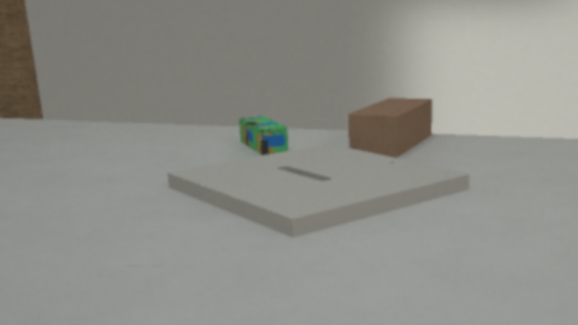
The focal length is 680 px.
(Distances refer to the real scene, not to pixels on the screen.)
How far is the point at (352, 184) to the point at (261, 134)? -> ~195 millimeters.
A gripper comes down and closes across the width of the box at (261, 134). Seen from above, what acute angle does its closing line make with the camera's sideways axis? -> ~18°.
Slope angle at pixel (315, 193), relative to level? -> ~0°.
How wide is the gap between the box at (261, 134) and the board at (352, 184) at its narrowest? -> ~45 millimeters.
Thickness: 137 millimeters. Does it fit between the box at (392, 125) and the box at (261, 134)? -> No.
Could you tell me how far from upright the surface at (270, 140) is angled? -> ~0°.
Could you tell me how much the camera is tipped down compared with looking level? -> ~12°.
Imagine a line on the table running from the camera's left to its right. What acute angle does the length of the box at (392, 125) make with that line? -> ~63°.
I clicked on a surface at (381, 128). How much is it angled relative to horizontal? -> ~90°.
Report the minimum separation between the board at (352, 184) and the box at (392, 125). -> ~19 millimeters.
